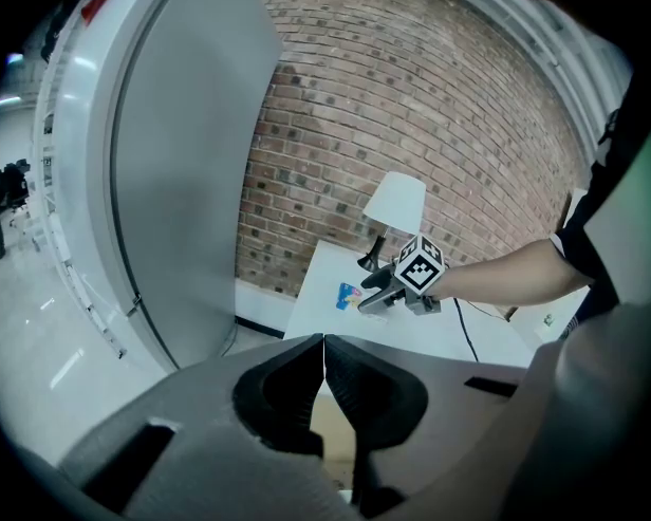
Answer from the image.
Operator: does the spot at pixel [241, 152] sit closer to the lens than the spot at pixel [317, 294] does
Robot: No
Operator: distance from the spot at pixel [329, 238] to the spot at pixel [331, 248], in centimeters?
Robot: 7.1
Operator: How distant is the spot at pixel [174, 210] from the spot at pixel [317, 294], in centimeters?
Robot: 41.5
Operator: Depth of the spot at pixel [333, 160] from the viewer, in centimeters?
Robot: 57.8
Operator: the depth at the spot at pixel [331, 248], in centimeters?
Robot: 68.5
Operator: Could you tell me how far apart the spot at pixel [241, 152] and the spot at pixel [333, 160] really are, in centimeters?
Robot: 35.5
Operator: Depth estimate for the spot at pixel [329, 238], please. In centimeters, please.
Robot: 73.3
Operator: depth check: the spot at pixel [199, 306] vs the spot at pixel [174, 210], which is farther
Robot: spot at pixel [199, 306]
